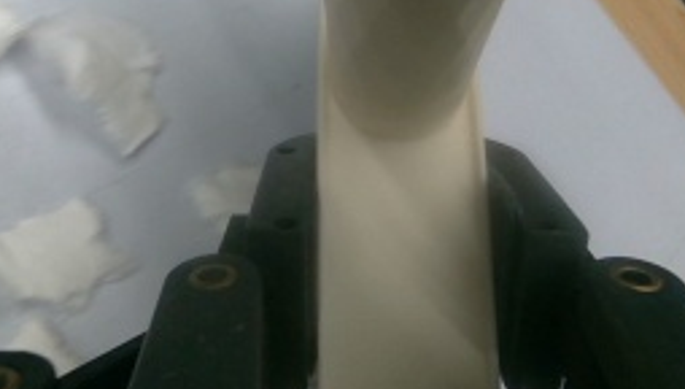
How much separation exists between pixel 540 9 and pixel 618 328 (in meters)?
0.200

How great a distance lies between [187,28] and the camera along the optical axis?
0.551ft

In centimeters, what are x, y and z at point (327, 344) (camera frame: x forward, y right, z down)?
(8.4, -0.2, 2.1)

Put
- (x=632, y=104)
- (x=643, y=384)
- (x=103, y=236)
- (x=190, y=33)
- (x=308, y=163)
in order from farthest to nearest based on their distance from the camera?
(x=632, y=104) > (x=190, y=33) > (x=103, y=236) > (x=308, y=163) > (x=643, y=384)

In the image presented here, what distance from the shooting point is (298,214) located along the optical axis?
0.083 m

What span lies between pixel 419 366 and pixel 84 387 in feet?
0.141

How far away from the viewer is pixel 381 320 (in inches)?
3.34

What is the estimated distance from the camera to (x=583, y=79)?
0.230 metres

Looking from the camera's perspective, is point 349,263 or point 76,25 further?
point 76,25

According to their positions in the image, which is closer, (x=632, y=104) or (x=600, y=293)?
(x=600, y=293)

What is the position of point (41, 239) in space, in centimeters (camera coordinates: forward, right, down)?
(13.4, -6.9, 1.0)

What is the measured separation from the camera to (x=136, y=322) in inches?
5.37

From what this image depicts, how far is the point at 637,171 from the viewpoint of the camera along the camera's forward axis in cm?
22.3

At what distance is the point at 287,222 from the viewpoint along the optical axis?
8.3 centimetres

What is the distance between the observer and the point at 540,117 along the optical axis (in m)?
0.212

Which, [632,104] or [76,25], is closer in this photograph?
[76,25]

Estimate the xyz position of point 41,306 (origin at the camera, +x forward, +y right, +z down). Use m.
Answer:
(0.130, -0.066, 0.025)

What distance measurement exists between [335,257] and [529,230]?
0.092 ft

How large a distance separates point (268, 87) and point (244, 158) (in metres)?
0.024

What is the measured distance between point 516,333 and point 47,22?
139mm

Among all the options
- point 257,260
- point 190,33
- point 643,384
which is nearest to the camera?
point 643,384

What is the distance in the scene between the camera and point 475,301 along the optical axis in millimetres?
86

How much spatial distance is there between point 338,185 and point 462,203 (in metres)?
0.020
